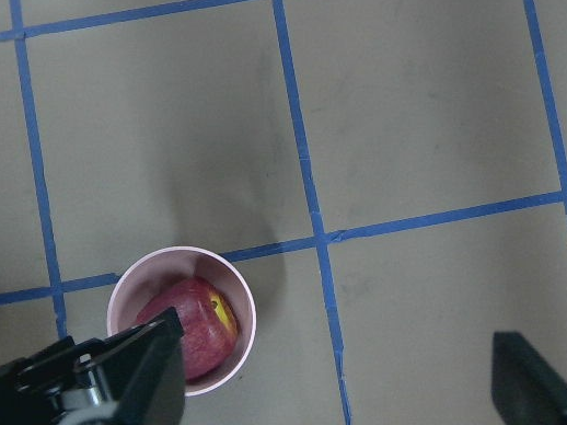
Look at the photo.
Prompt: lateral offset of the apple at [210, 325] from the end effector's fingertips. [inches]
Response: Something like 3.2 inches to the left.

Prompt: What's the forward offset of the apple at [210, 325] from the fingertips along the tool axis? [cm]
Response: Something like 23.2 centimetres.

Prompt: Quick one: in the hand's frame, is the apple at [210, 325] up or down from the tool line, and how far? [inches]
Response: You'd move 3.7 inches down.

